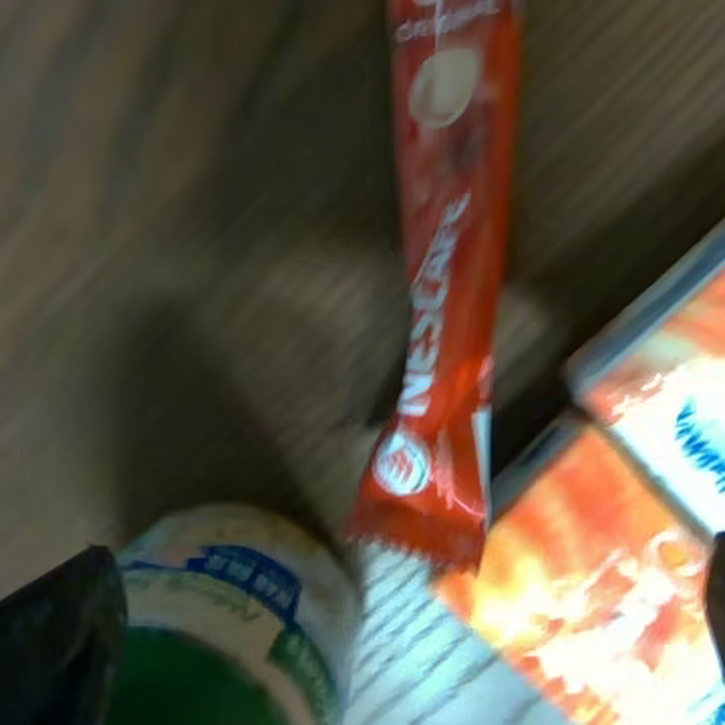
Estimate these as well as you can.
Query: For this frame, decide whether the end effector is aligned with the green-lidded jar to within 0.02m.
Result: no
Query: how much left or right till im lined up with the red stick packet at (421, 496)
[meters] Count right as positive.
Result: 0.004
Query: the depth at the green-lidded jar (meters)?
Result: 0.119
